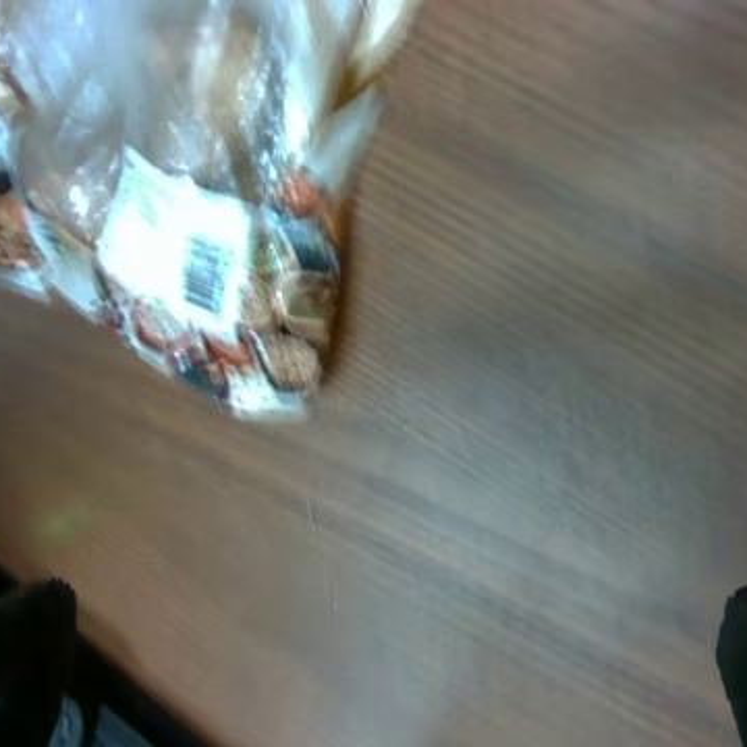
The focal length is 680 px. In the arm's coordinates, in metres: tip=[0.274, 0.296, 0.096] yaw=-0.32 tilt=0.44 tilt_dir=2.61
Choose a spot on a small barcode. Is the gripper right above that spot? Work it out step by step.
Small barcode: at (206, 266)
Spot straight below the gripper: (560, 383)
Offset right in the picture: about -0.094 m
Offset up in the picture: about 0.029 m
Picture right, in the arm's axes = (cos(yaw), sin(yaw)) = (cos(-0.32), sin(-0.32)) = (0.949, -0.315)
Picture up, in the arm's axes = (-sin(yaw), cos(yaw)) = (0.315, 0.949)
Move = offset right * picture right + offset up * picture up = -0.094 * (0.949, -0.315) + 0.029 * (0.315, 0.949) = (-0.080, 0.057) m
Goal = tip + move = (0.274, 0.296) + (-0.080, 0.057) = (0.194, 0.353) m
Length of the move = sqrt((-0.080)^2 + 0.057^2) = 0.098 m
Lined up (within 0.02 m)? 0.098 >= 0.02, so no
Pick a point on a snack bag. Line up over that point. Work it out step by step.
Snack bag: at (137, 185)
Spot straight below the gripper: (560, 383)
Offset right in the picture: about -0.118 m
Offset up in the picture: about 0.050 m
Picture right, in the arm's axes = (cos(yaw), sin(yaw)) = (cos(-0.32), sin(-0.32)) = (0.949, -0.315)
Picture up, in the arm's axes = (-sin(yaw), cos(yaw)) = (0.315, 0.949)
Move = offset right * picture right + offset up * picture up = -0.118 * (0.949, -0.315) + 0.050 * (0.315, 0.949) = (-0.096, 0.085) m
Goal = tip + move = (0.274, 0.296) + (-0.096, 0.085) = (0.178, 0.381) m
Length of the move = sqrt((-0.096)^2 + 0.085^2) = 0.128 m
Already lined up (within 0.02 m)? 0.128 >= 0.02, so no
